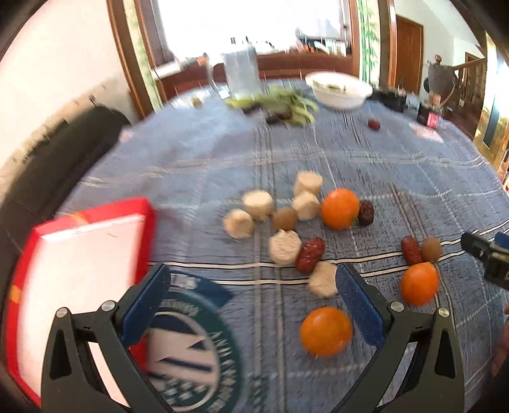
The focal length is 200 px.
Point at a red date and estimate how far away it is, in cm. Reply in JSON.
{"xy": [310, 255], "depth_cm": 13.5}
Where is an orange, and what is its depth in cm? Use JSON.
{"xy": [326, 330], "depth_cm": 9.0}
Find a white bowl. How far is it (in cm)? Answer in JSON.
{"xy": [333, 78], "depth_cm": 36.4}
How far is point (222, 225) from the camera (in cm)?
18.4
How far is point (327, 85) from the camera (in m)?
0.339
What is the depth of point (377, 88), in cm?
37.4
